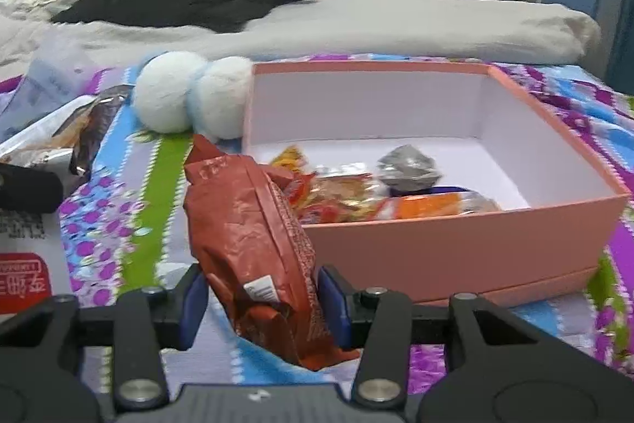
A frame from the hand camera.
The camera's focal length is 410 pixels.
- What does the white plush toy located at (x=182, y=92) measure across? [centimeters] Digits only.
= 11.6
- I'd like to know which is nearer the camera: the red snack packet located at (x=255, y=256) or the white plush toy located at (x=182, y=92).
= red snack packet
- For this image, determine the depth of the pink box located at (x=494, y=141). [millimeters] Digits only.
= 503
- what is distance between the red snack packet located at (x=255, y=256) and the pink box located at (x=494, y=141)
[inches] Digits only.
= 19.8
